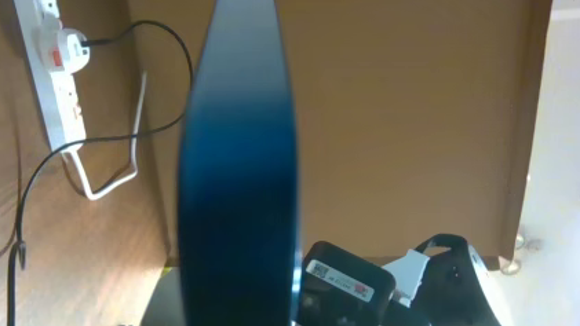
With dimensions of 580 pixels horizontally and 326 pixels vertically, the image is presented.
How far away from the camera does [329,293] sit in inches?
8.12

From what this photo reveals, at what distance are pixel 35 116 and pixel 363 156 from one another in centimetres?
63.7

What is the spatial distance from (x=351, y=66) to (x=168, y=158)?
44.5 centimetres

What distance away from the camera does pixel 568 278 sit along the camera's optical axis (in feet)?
9.462

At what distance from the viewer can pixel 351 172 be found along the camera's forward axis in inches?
38.31

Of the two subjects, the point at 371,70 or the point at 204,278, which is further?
the point at 371,70

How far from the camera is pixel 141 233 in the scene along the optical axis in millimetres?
864

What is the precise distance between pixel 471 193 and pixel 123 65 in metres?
0.757

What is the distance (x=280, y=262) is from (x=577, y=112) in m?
2.914

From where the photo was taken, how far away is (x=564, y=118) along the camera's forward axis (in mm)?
2537

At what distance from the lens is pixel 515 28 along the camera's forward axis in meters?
0.870

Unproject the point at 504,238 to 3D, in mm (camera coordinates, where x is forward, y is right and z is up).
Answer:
(1012, 469, -167)

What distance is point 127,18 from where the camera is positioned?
2.844 feet

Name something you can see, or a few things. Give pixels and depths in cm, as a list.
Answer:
- phone [240, 172]: 5.5 cm

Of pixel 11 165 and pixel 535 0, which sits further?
pixel 535 0

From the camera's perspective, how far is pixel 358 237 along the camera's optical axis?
1019mm

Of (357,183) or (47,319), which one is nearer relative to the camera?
(47,319)

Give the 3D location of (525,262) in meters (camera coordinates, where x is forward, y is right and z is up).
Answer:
(2.862, 1.455, -0.619)
